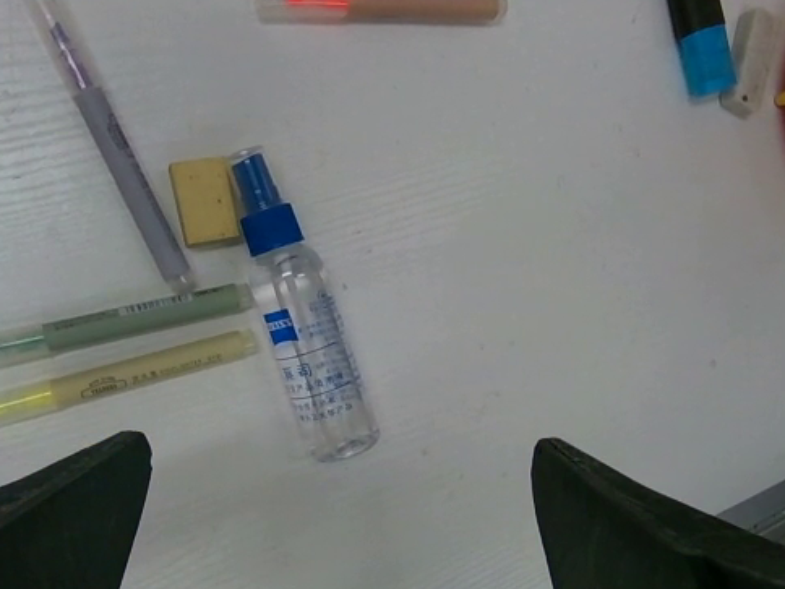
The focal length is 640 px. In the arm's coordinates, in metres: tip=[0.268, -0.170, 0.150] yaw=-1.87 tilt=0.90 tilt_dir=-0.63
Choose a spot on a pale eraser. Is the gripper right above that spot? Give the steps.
Pale eraser: at (201, 185)
Where the gripper would land: (227, 400)
Error right in the image ~ -0.013 m
Error up in the image ~ 0.086 m
Image right, in the arm's axes = (cos(yaw), sin(yaw)) = (cos(-1.87), sin(-1.87)) = (-0.295, -0.956)
Image up, in the arm's axes = (-sin(yaw), cos(yaw)) = (0.956, -0.295)
Move = error right * image right + error up * image up = -0.013 * (-0.295, -0.956) + 0.086 * (0.956, -0.295) = (0.086, -0.013) m
New position = tip + move = (0.268, -0.170) + (0.086, -0.013) = (0.354, -0.183) m
Distance to move = sqrt(0.086**2 + (-0.013)**2) = 0.087 m
Lined up (within 0.02 m)? 0.087 >= 0.02, so no
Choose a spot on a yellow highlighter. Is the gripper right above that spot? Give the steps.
Yellow highlighter: at (33, 401)
Where the gripper would land: (227, 400)
Error right in the image ~ -0.075 m
Error up in the image ~ 0.001 m
Image right, in the arm's axes = (cos(yaw), sin(yaw)) = (cos(-1.87), sin(-1.87)) = (-0.295, -0.956)
Image up, in the arm's axes = (-sin(yaw), cos(yaw)) = (0.956, -0.295)
Move = error right * image right + error up * image up = -0.075 * (-0.295, -0.956) + 0.001 * (0.956, -0.295) = (0.023, 0.071) m
New position = tip + move = (0.268, -0.170) + (0.023, 0.071) = (0.291, -0.099) m
Distance to move = sqrt(0.023**2 + 0.071**2) = 0.075 m
Lined up (within 0.02 m)? 0.075 >= 0.02, so no
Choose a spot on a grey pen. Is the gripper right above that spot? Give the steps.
Grey pen: at (44, 7)
Where the gripper would land: (227, 400)
Error right in the image ~ -0.069 m
Error up in the image ~ 0.150 m
Image right, in the arm's axes = (cos(yaw), sin(yaw)) = (cos(-1.87), sin(-1.87)) = (-0.295, -0.956)
Image up, in the arm's axes = (-sin(yaw), cos(yaw)) = (0.956, -0.295)
Move = error right * image right + error up * image up = -0.069 * (-0.295, -0.956) + 0.150 * (0.956, -0.295) = (0.164, 0.022) m
New position = tip + move = (0.268, -0.170) + (0.164, 0.022) = (0.432, -0.148) m
Distance to move = sqrt(0.164**2 + 0.022**2) = 0.165 m
Lined up (within 0.02 m)? 0.165 >= 0.02, so no
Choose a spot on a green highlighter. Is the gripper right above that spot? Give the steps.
Green highlighter: at (39, 341)
Where the gripper would land: (227, 400)
Error right in the image ~ -0.073 m
Error up in the image ~ 0.025 m
Image right, in the arm's axes = (cos(yaw), sin(yaw)) = (cos(-1.87), sin(-1.87)) = (-0.295, -0.956)
Image up, in the arm's axes = (-sin(yaw), cos(yaw)) = (0.956, -0.295)
Move = error right * image right + error up * image up = -0.073 * (-0.295, -0.956) + 0.025 * (0.956, -0.295) = (0.045, 0.062) m
New position = tip + move = (0.268, -0.170) + (0.045, 0.062) = (0.313, -0.108) m
Distance to move = sqrt(0.045**2 + 0.062**2) = 0.077 m
Lined up (within 0.02 m)? 0.077 >= 0.02, so no
